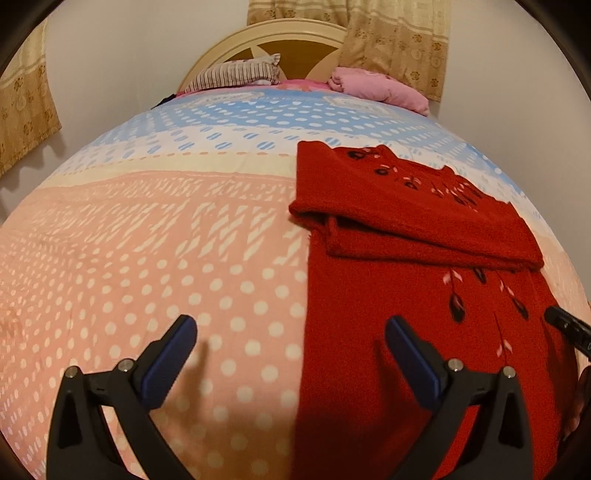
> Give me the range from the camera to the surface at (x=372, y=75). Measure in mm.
approx. 1015 millimetres
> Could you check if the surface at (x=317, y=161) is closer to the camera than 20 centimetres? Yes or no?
no
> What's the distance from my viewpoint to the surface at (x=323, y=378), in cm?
approx. 11.2 centimetres
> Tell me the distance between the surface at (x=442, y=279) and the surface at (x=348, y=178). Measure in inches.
approx. 5.5 inches
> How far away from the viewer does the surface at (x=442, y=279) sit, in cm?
approx. 16.3 centimetres
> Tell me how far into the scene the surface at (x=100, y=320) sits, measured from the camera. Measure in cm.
approx. 12.5 centimetres
